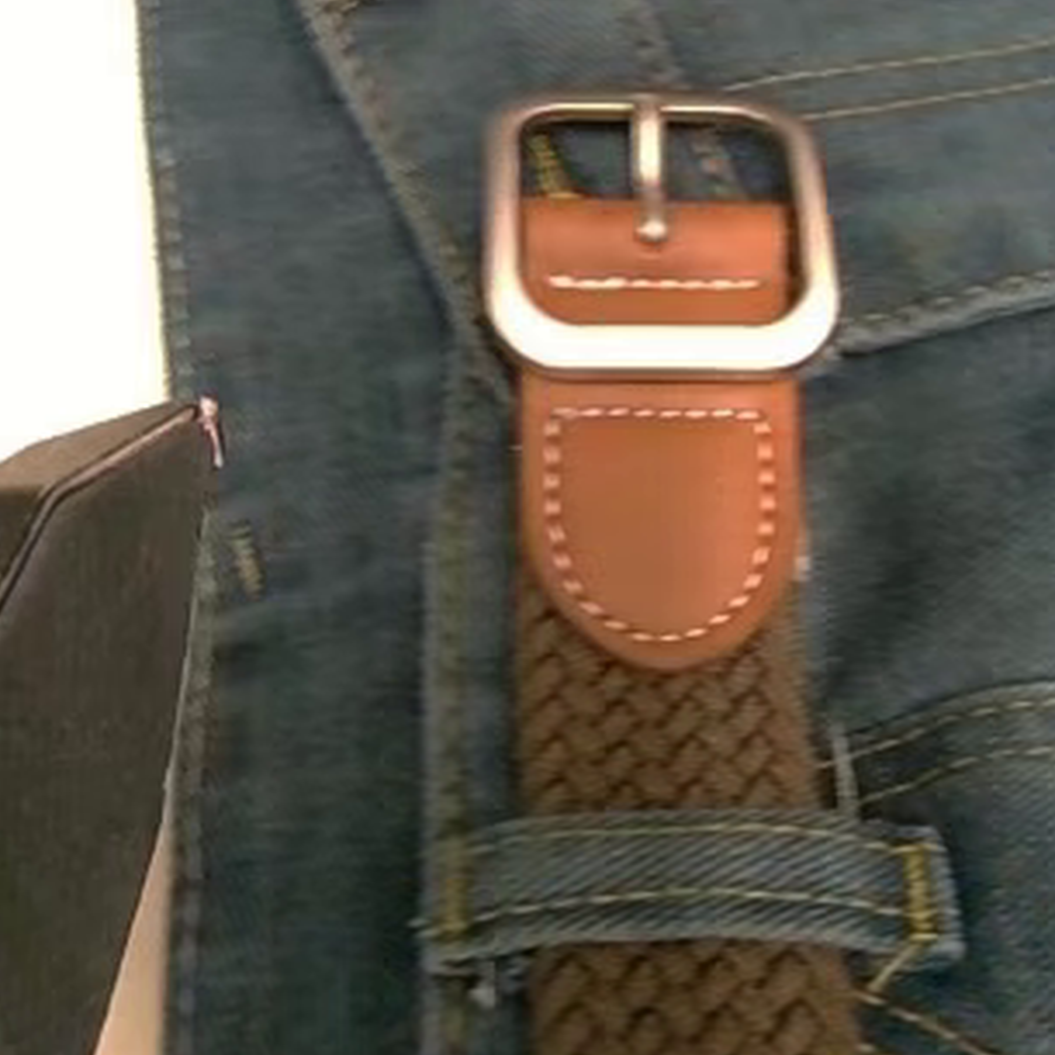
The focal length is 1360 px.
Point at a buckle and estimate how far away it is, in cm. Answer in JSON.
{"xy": [548, 344], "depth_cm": 14.6}
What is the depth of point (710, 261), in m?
0.155
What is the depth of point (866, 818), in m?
0.138
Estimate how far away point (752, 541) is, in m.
0.140
